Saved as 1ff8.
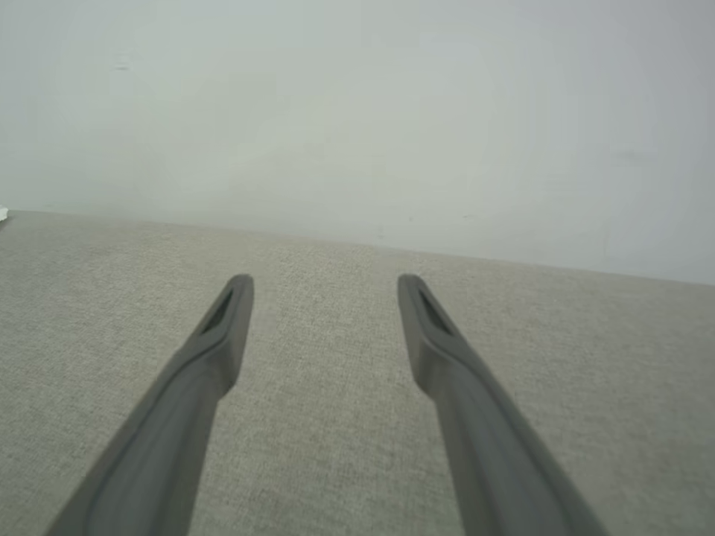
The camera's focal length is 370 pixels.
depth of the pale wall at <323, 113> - 46.2 cm
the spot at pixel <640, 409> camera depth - 18.9 cm
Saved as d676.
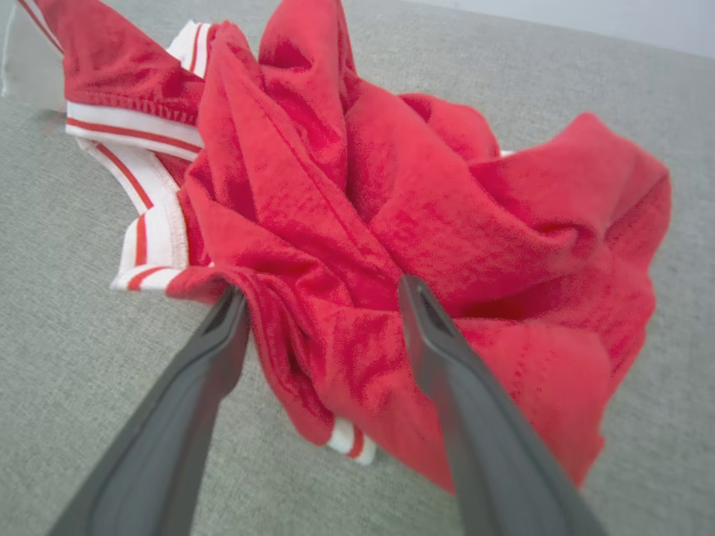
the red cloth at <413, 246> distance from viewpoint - 11.3 cm
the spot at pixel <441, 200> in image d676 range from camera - 10.7 cm
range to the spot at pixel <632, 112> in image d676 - 22.6 cm
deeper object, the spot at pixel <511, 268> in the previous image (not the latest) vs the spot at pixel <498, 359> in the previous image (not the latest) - the spot at pixel <511, 268> in the previous image (not the latest)
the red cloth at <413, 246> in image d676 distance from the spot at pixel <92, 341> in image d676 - 14.4 cm
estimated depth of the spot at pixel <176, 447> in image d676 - 6.1 cm
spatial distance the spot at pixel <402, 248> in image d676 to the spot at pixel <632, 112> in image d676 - 20.7 cm
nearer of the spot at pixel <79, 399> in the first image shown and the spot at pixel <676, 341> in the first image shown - the spot at pixel <79, 399> in the first image shown
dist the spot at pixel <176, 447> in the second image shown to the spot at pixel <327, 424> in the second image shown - 6.3 cm
